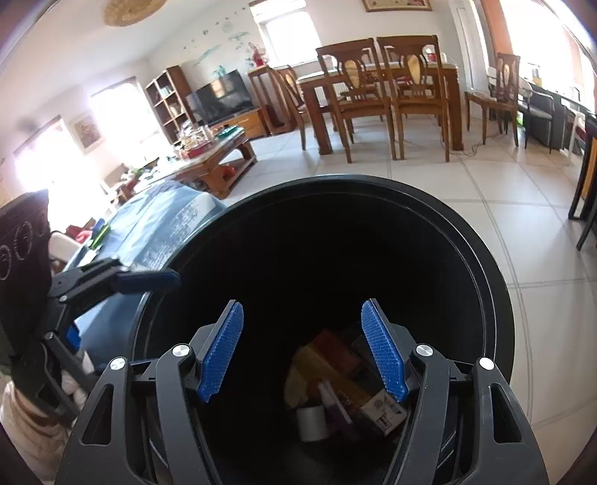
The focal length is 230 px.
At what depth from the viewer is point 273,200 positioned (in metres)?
0.241

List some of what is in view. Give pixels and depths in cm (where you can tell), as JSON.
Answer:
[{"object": "white roll", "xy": [312, 424]}, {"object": "cluttered coffee table", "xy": [216, 164], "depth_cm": 203.2}, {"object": "yellow box", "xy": [328, 369]}]

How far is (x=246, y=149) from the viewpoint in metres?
2.474

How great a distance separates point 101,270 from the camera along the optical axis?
153 mm

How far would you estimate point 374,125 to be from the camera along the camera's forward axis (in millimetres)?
2448

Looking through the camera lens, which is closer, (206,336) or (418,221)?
(206,336)

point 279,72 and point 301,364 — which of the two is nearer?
point 301,364

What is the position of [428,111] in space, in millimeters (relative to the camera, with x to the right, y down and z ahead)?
(1041, -1119, 1413)

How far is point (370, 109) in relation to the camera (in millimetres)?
1595

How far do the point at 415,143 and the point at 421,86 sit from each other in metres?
0.672

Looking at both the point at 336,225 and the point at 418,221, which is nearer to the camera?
the point at 418,221

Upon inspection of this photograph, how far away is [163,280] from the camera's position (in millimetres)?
178

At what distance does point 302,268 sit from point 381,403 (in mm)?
200

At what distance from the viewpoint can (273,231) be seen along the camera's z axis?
25.6 centimetres

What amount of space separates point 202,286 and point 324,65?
5.877 ft

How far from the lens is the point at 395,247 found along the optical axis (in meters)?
0.207

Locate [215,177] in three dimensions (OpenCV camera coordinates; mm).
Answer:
(-809, -694, 2048)

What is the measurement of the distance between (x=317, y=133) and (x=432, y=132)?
1265mm
